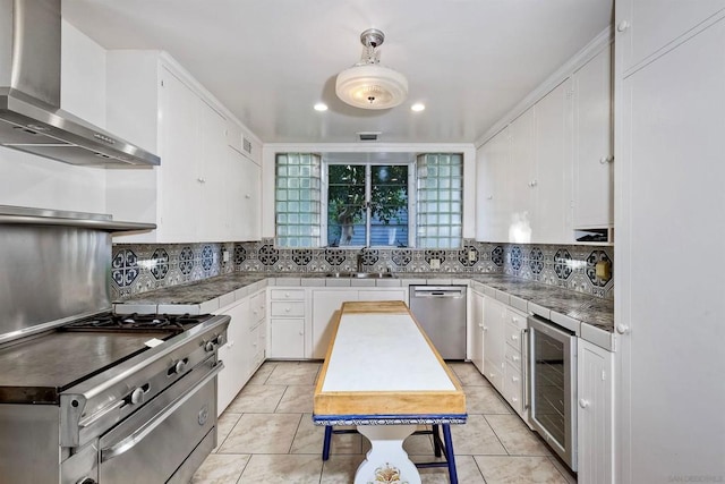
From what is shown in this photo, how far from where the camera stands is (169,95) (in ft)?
7.00

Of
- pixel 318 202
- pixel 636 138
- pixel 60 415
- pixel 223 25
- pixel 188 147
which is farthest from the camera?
pixel 318 202

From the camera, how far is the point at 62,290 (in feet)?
5.82

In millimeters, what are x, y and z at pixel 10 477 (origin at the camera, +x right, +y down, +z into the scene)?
(-1090, 730, 1051)

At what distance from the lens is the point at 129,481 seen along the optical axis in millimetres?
1258

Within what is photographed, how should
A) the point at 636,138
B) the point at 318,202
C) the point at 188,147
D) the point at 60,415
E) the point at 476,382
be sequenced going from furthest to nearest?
the point at 318,202, the point at 476,382, the point at 188,147, the point at 636,138, the point at 60,415

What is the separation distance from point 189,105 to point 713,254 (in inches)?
112

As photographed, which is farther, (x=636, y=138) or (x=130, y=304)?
(x=130, y=304)

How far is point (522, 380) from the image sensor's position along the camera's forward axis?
2.38 m

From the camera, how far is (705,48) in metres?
1.13

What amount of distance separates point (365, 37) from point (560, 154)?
1471 mm

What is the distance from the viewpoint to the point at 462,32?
183cm

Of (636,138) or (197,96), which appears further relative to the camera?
(197,96)

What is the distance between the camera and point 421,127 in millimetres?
3371

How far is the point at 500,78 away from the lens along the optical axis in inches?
93.2

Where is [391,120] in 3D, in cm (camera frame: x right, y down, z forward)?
(27, -114, 318)

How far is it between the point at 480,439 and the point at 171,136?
284 cm

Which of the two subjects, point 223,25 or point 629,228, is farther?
point 223,25

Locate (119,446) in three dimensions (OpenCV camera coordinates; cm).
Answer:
(-84, 71, 117)

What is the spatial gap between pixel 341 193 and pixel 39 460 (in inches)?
144

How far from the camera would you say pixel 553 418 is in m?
2.02

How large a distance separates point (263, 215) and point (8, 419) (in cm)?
319

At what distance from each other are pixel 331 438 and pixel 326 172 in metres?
3.09
